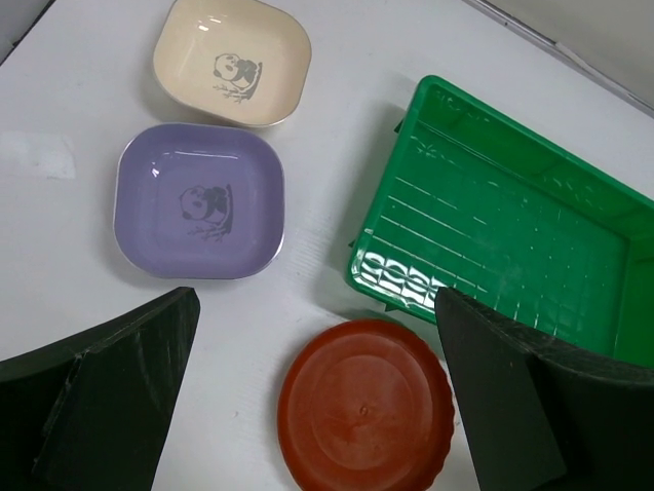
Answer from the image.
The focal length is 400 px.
> The spot at (123, 368) is how far from the camera? Roughly is fine.
10 cm.
> So how far away from us is the spot at (371, 398) in this picture? Roughly is fine.
38 cm.
> how far the spot at (419, 428) from the spot at (10, 256)
Roughly is fine.
40 cm.
> Where along the depth axis is the spot at (419, 248), counting from the camera? Roughly is fine.
43 cm.
> Distance from camera: which is greater, the spot at (612, 174) or the spot at (10, 256)?
The spot at (612, 174).
> How much is the distance from the spot at (123, 368) to the spot at (419, 248)? Roughly is fine.
37 cm.
